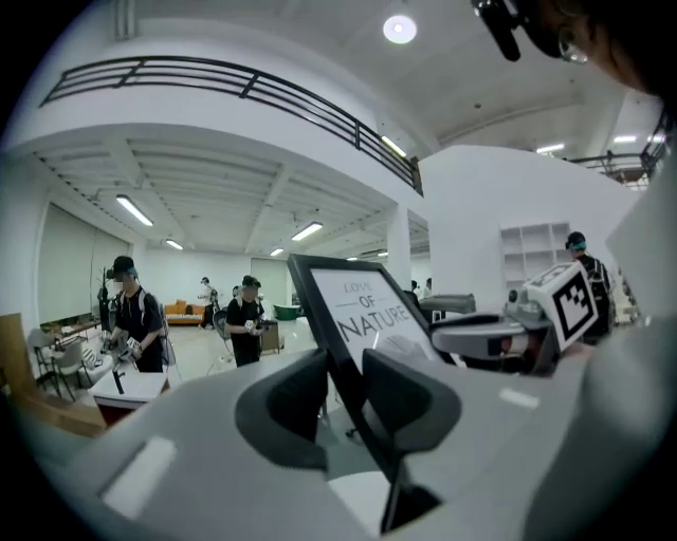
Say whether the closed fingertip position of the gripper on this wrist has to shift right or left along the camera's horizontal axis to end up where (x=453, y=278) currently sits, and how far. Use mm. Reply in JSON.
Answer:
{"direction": "right", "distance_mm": 1660}

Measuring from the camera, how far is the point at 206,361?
201.1 centimetres

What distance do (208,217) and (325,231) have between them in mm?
2783

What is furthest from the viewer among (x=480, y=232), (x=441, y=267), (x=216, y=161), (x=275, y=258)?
(x=275, y=258)

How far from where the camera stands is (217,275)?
4.347 meters

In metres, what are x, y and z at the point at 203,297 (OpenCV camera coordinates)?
(-4.350, 0.925, 3.995)

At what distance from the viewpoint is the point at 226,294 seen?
446.6cm

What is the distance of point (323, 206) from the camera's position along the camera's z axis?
2.751 metres

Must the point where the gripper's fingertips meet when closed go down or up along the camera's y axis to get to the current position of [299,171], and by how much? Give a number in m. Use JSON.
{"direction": "up", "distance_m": 1.308}

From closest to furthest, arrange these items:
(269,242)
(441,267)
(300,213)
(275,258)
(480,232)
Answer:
(480,232)
(441,267)
(300,213)
(269,242)
(275,258)

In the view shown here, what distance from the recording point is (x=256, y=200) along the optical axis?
2.449m

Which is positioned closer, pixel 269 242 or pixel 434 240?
pixel 434 240

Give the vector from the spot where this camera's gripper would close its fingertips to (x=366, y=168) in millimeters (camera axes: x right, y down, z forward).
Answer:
(298, -1336, 1724)

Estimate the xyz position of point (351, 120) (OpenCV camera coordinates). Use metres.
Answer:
(0.142, -2.323, 1.965)

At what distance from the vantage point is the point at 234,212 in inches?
110.11

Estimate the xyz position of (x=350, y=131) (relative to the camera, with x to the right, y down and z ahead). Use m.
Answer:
(0.118, -2.029, 1.923)

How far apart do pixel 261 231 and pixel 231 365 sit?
10.025ft

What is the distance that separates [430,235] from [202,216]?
183.47 inches

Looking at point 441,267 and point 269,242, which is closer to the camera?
point 441,267

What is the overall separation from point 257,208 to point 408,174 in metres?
3.088

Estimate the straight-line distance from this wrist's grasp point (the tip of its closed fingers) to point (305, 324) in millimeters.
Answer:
4059

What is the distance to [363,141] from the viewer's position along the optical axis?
205.7 cm

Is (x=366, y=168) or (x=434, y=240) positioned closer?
(x=366, y=168)

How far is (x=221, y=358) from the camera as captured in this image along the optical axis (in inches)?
88.93

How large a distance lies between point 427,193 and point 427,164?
0.717 meters

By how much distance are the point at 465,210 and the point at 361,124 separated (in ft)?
7.150

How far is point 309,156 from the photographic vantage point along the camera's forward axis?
1.398 meters
